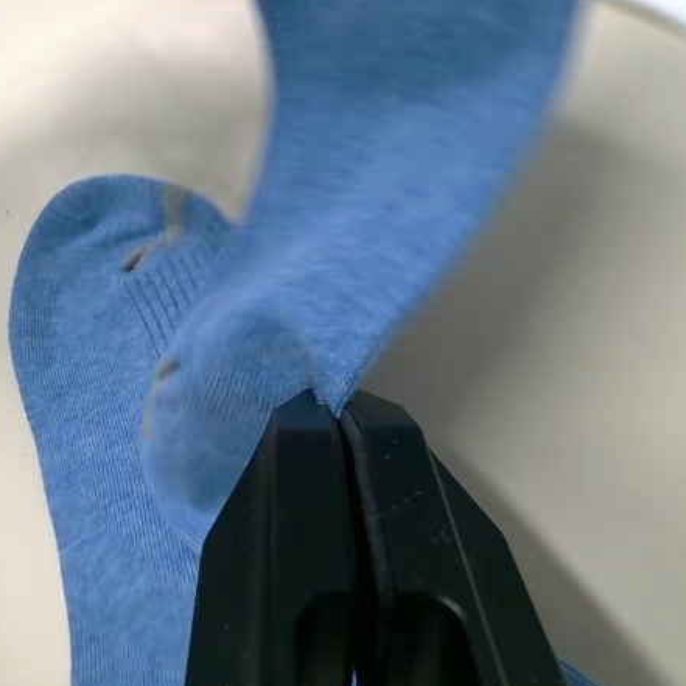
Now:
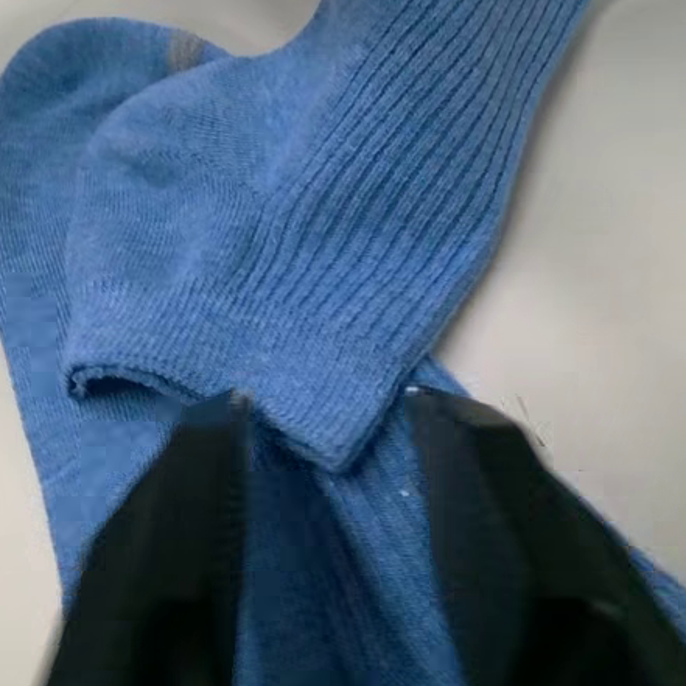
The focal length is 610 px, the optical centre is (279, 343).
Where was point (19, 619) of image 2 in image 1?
[60, 672]
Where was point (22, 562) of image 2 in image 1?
[61, 625]
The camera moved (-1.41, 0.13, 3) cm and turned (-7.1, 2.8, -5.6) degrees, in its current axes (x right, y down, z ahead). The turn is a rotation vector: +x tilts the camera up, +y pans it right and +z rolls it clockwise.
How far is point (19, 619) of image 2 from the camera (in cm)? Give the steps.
Same point in image 1: (60, 672)
Lens distortion: small
Corrected for the turn = (60, 672) rotated by (7.1, -2.8, 5.6) degrees = (12, 562)
Disparity in y = 562 - 619 = -57 px
Pixels from centre = 562 - 343 = 219 px
Depth = (focal length · move down - pixels from centre · move ahead) / disparity = (610 · 0.13 - 219 · 3) / (-57) = (79.3 - 657) / (-57) = -577.7 / (-57) = 10.1 cm
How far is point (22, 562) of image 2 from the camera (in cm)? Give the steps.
Same point in image 1: (61, 625)
Lens distortion: small
Corrected for the turn = (61, 625) rotated by (7.1, -2.8, 5.6) degrees = (15, 519)
Disparity in y = 519 - 562 = -43 px
Pixels from centre = 519 - 343 = 176 px
Depth = (focal length · move down - pixels from centre · move ahead) / disparity = (610 · 0.13 - 176 · 3) / (-43) = (79.3 - 528) / (-43) = -448.7 / (-43) = 10.4 cm
